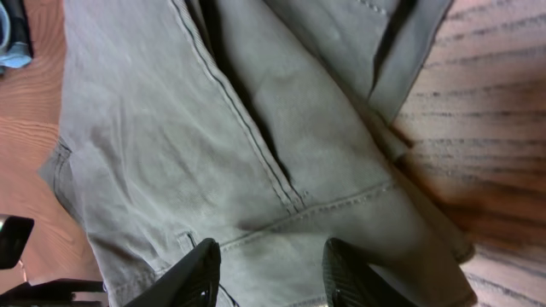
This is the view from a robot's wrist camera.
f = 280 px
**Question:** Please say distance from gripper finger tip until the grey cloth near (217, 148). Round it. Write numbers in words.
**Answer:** six centimetres

